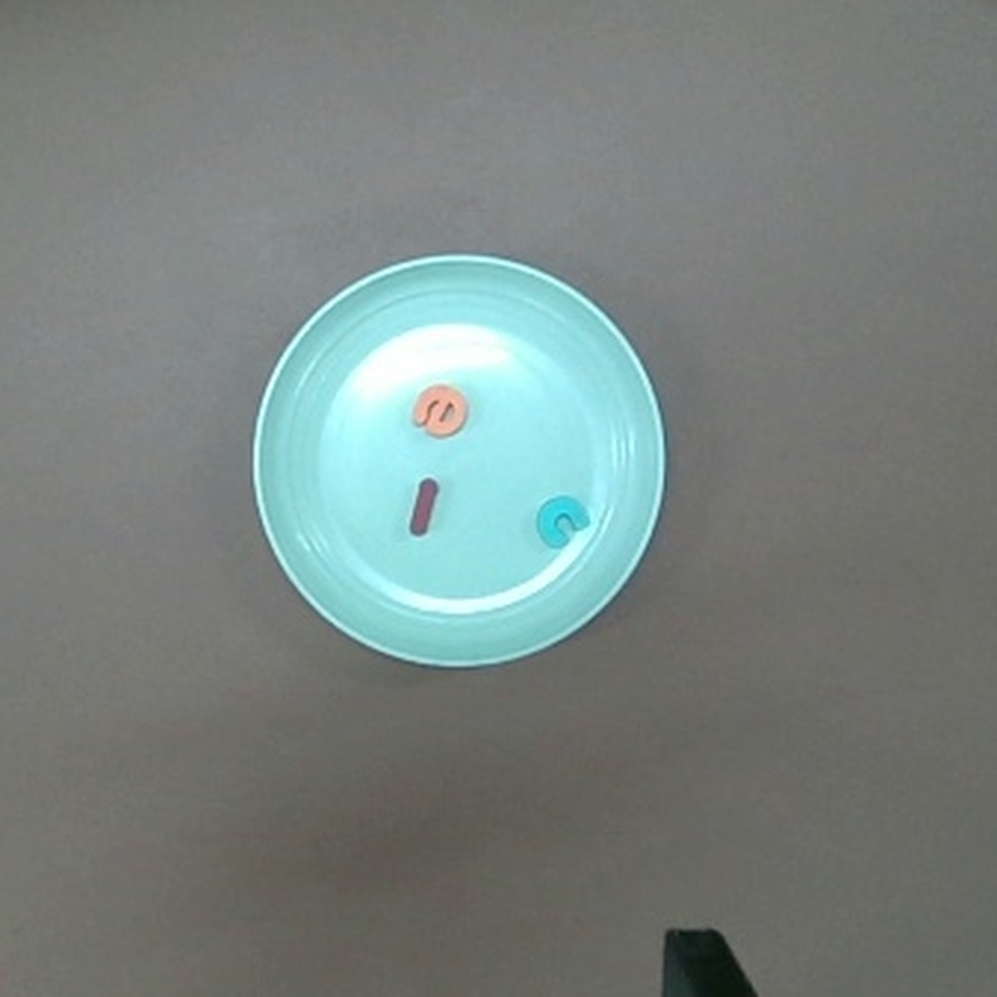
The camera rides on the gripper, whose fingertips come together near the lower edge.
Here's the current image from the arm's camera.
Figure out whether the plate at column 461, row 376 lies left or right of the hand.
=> Right
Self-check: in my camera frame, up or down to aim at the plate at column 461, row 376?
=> Up
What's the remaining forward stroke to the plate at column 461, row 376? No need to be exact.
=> 41 centimetres
